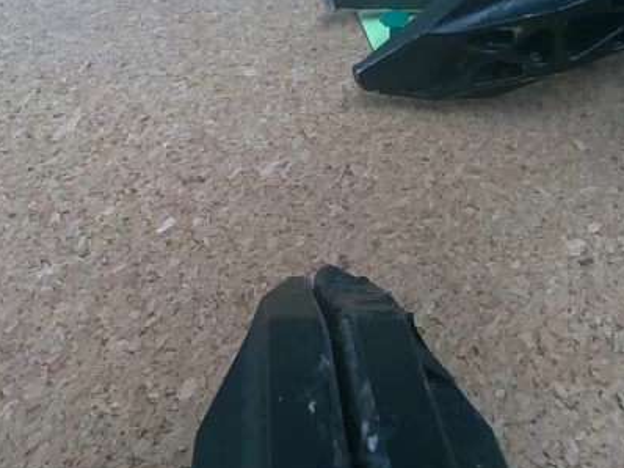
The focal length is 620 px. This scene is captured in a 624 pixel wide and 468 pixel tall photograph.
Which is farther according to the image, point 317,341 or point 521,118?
point 521,118

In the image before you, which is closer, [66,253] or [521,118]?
[66,253]

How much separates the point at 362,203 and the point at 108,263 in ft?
0.166

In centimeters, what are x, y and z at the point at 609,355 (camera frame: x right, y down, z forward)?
(4.8, 2.0, 10.3)

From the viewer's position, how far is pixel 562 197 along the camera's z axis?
0.127 metres

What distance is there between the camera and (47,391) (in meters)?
0.095

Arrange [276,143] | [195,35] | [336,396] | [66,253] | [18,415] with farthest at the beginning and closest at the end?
[195,35], [276,143], [66,253], [18,415], [336,396]

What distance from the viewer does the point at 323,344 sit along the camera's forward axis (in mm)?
74

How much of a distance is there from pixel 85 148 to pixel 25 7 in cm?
7.2

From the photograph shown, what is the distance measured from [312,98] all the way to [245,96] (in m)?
0.016

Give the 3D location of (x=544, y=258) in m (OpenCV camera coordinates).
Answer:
(0.042, 0.005, 0.116)

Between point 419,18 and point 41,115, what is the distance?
89 millimetres

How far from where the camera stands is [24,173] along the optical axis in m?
0.129

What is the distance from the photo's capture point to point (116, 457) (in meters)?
0.089

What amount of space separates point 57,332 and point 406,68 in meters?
0.091

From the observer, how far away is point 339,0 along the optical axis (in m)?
0.164

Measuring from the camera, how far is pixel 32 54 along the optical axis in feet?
0.523

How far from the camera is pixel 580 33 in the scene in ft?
0.431

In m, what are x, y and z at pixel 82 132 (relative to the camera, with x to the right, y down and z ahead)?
(-0.052, -0.023, 0.138)

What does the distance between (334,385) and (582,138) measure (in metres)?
0.098

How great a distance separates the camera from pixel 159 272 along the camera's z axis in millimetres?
112

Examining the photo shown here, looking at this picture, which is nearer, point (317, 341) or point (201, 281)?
point (317, 341)

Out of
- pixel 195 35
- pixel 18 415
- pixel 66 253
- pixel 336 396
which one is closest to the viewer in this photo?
pixel 336 396
